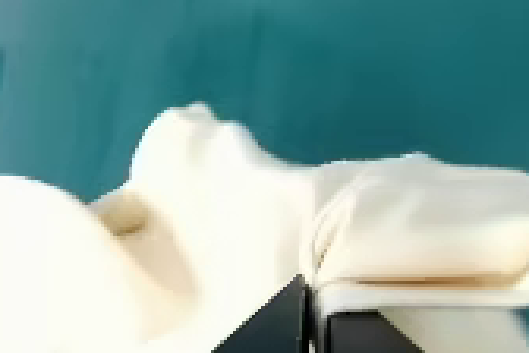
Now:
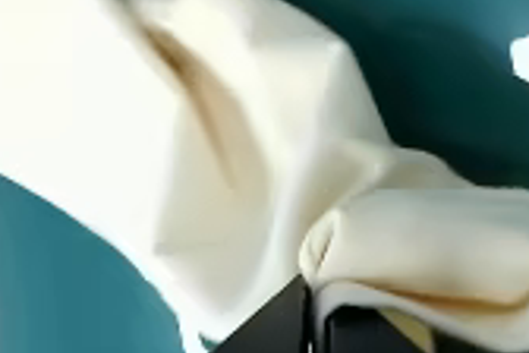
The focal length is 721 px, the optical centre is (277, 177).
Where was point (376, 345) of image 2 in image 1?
on the gripper
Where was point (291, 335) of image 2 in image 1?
on the gripper
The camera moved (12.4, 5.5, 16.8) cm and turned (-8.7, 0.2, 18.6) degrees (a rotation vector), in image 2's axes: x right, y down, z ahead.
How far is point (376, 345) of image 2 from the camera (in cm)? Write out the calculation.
Same point in image 1: it moves with the camera, so can't triangulate
Depth ≈ 12.4 cm
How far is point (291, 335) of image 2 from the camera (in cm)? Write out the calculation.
Same point in image 1: it moves with the camera, so can't triangulate
Depth ≈ 13.1 cm
